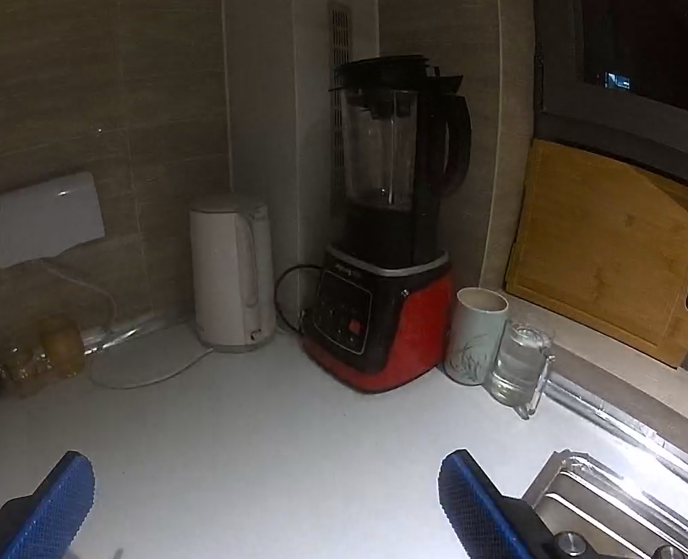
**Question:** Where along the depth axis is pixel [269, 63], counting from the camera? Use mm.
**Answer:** Maybe 629 mm.

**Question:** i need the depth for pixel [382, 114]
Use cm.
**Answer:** Pixel [382, 114] sits about 55.7 cm away.

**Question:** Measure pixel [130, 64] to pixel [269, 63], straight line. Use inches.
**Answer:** Best guess: 9.4 in.

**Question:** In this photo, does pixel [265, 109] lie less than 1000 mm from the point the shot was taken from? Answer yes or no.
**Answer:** Yes

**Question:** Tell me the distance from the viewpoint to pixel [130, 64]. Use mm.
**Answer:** Close to 581 mm.

